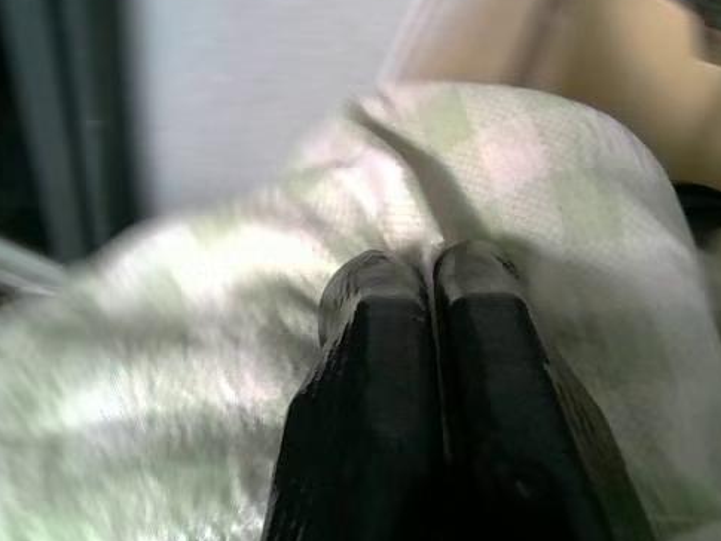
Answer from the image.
Please report the distance between the lens and the pale green checked cloth @ (519, 165).
(A) 10.9 centimeters
(B) 4.7 centimeters
(C) 7.1 centimeters
(D) 3.0 centimeters
A
Determine whether the spot at pixel (289, 292) is positioned at a distance of less than 20 centimeters from the camera.
(A) No
(B) Yes
B
From the camera, how far is the spot at pixel (483, 125)?
(A) 93.4 centimeters
(B) 22.7 centimeters
(C) 11.2 centimeters
(D) 46.1 centimeters
C
If I drew a straight line from the pale green checked cloth @ (519, 165) to the spot at pixel (483, 125), how long would it be? Give it in centimeters.
1.0 centimeters
Estimate how far from the lens the spot at pixel (699, 333) is.
(A) 9.1 centimeters
(B) 2.9 centimeters
(C) 5.1 centimeters
A
Relative to the spot at pixel (153, 531), how far back does the spot at pixel (531, 170) sit?
(A) 3.1 centimeters
(B) 2.0 centimeters
A
Estimate how far the spot at pixel (699, 333) lies from the spot at pixel (289, 292) in the physical scene.
(A) 6.5 centimeters
(B) 4.1 centimeters
(C) 2.6 centimeters
(D) 1.7 centimeters
A
how far between the spot at pixel (620, 153) and the spot at pixel (55, 465)
(A) 10.6 centimeters
(B) 42.0 centimeters
(C) 26.6 centimeters
(D) 16.8 centimeters
A
